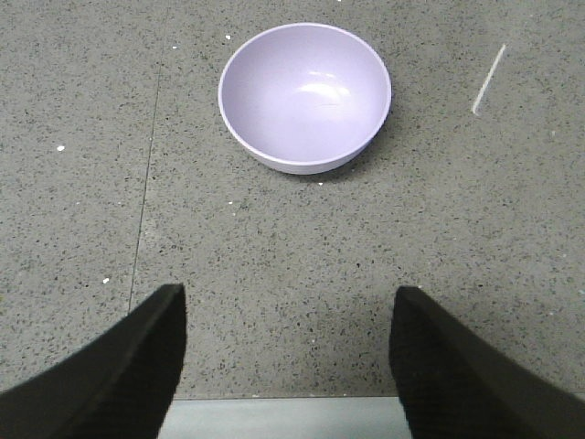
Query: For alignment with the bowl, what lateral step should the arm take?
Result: Right 1.5 cm.
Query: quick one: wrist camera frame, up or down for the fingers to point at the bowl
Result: Up.
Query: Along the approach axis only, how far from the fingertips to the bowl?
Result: 30.6 cm.
